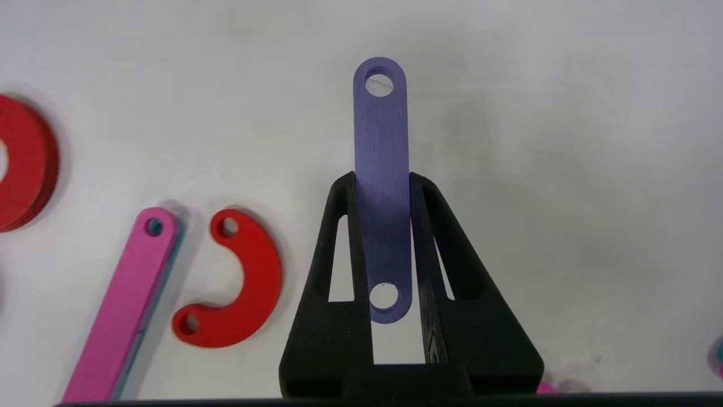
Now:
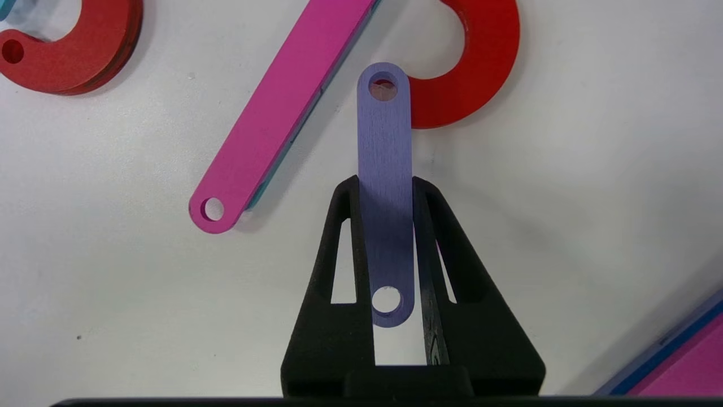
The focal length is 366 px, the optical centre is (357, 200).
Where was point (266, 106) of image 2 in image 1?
[94, 355]
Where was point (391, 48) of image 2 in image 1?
[194, 283]
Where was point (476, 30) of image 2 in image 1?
[251, 263]
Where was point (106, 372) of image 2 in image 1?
out of view
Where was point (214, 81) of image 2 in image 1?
[60, 330]
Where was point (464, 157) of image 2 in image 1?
[267, 358]
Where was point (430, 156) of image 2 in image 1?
[240, 362]
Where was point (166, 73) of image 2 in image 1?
[19, 331]
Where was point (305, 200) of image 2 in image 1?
out of view
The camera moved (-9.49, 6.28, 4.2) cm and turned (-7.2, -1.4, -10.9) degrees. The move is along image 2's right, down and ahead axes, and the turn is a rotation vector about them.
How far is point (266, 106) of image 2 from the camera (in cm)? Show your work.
Match in image 1: (94, 355)
Lens distortion: small
Corrected for the turn = (94, 355) rotated by (7.2, 1.4, 10.9) degrees = (97, 253)
Shift in x = 97 - 266 = -169 px
Pixels from centre = 97 - 357 = -260 px
Depth = (focal length * move right - pixels from centre * move ahead) / shift = (366 * (-9.49) - (-260) * 4.2) / (-169) = (-3473.34 - (-1092)) / (-169) = -2381.34 / (-169) = 14.1 cm
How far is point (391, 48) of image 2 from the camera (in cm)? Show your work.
Match in image 1: (194, 283)
Lens distortion: small
Corrected for the turn = (194, 283) rotated by (7.2, 1.4, 10.9) degrees = (199, 205)
Shift in x = 199 - 391 = -192 px
Pixels from centre = 199 - 357 = -158 px
Depth = (focal length * move right - pixels from centre * move ahead) / shift = (366 * (-9.49) - (-158) * 4.2) / (-192) = (-3473.34 - (-663.6)) / (-192) = -2809.74 / (-192) = 14.6 cm
